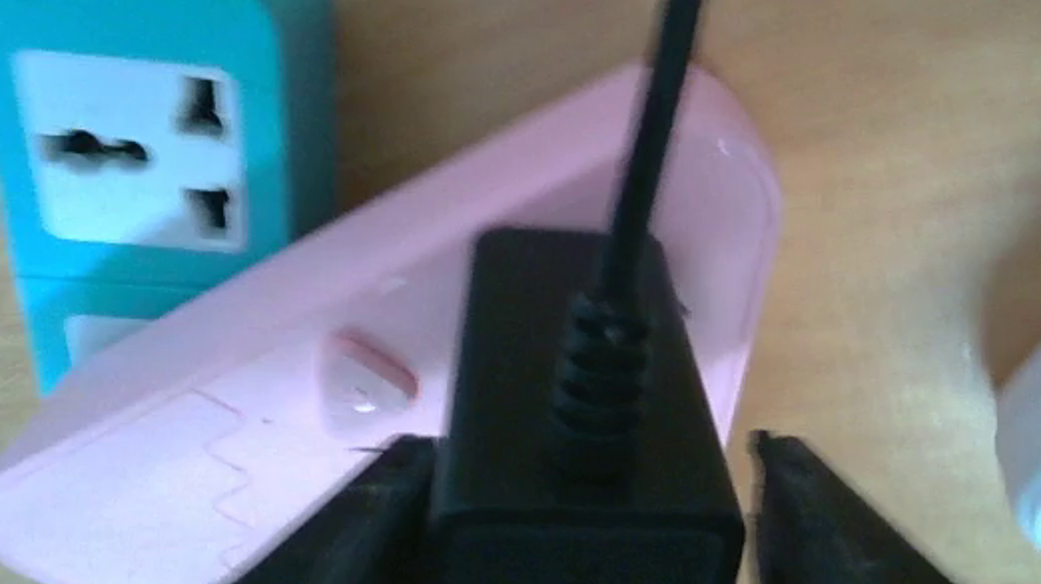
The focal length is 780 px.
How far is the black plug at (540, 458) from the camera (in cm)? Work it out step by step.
Physical span ≈ 2.4 cm
Edge pixels: (439, 455), (724, 465)
Apparent span = √((724 − 439)² + (465 − 455)²) = 285 px
Depth = focal length × physical span ÷ apparent span = 780 × 2.4 ÷ 285 = 6.6 cm
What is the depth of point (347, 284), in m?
0.107
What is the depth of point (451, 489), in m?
0.062
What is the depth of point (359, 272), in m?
0.107
